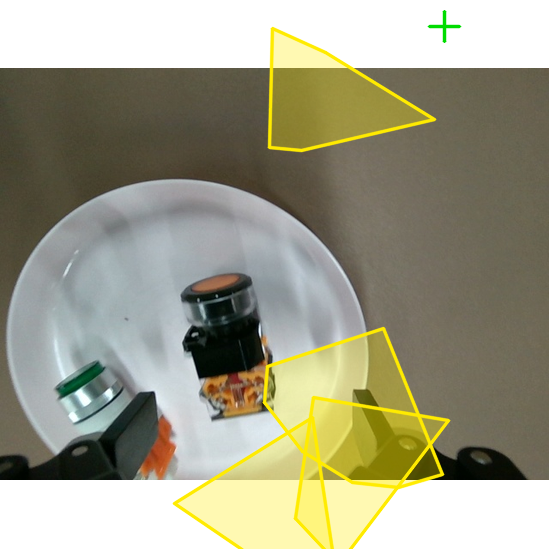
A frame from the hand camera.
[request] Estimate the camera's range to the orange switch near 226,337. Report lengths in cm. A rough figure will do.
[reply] The camera is 15 cm from the orange switch near 226,337.
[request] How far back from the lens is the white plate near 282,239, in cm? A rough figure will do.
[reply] It's about 17 cm away.
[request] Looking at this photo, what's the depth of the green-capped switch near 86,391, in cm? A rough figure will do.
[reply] Somewhere near 16 cm.
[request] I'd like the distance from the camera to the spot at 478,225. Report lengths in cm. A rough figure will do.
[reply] I'd say 17 cm.
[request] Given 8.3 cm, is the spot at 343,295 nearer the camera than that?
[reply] No.
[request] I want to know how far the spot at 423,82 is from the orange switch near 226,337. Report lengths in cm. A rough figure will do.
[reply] Estimated: 15 cm.
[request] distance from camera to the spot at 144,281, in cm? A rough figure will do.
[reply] Estimated at 18 cm.
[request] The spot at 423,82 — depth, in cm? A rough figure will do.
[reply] The camera is 16 cm from the spot at 423,82.
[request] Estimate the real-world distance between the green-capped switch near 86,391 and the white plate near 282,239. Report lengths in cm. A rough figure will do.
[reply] Around 12 cm, point to point.
